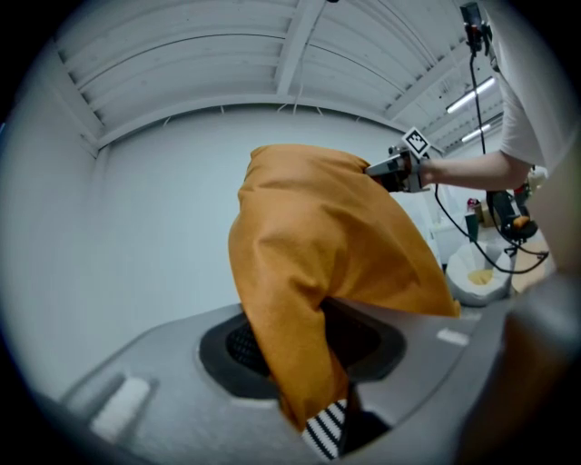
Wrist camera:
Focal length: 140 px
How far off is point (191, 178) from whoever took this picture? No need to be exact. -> 0.90 m
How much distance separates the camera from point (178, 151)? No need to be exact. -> 0.88 m
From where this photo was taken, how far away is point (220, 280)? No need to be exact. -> 0.85 m
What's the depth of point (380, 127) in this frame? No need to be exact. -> 1.95 m
